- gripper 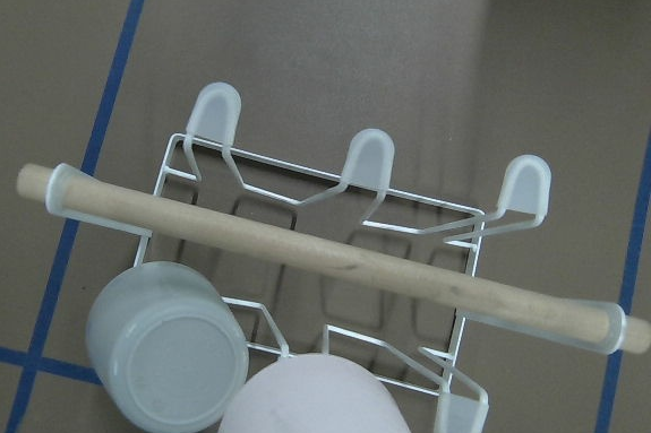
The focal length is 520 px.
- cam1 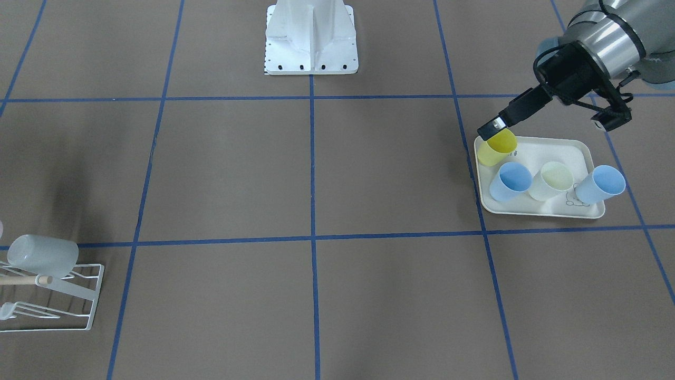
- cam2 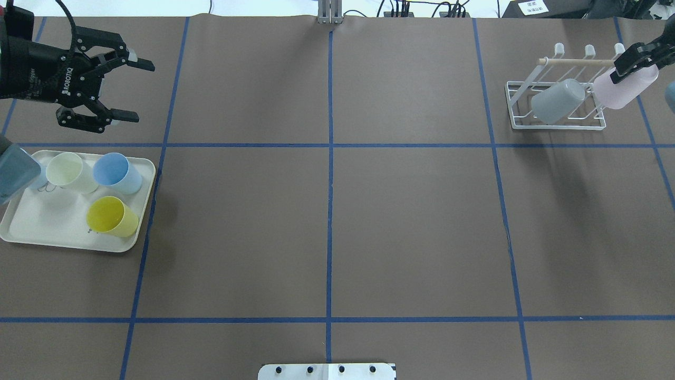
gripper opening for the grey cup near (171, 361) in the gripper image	5.7 cm
